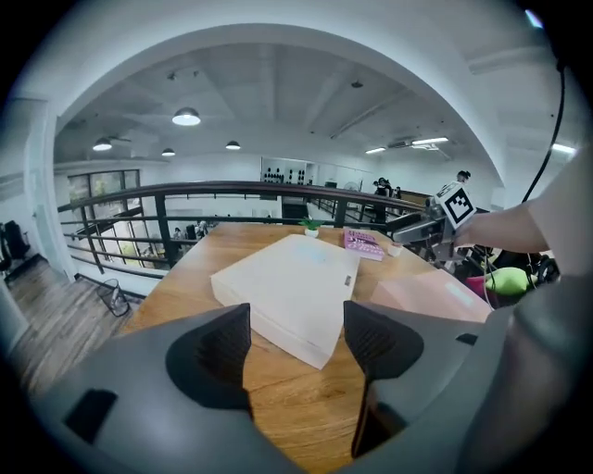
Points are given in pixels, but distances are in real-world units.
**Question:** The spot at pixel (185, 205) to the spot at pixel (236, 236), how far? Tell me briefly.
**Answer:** Somewhere around 7506 mm.

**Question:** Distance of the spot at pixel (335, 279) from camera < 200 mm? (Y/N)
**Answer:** N

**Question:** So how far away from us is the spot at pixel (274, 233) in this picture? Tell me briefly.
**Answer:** Around 644 mm.

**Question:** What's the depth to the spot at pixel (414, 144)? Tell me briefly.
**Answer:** About 3007 mm from the camera.

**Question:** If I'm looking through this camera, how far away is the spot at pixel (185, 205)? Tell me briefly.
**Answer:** It's 5754 mm away.

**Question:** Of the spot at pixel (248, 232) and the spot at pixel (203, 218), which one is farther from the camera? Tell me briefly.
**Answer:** The farther one is the spot at pixel (203, 218).

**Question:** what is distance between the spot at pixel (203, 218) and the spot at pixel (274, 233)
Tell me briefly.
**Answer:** About 551 mm, straight-line.

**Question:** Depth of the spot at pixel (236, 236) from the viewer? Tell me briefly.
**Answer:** That's 572 mm.

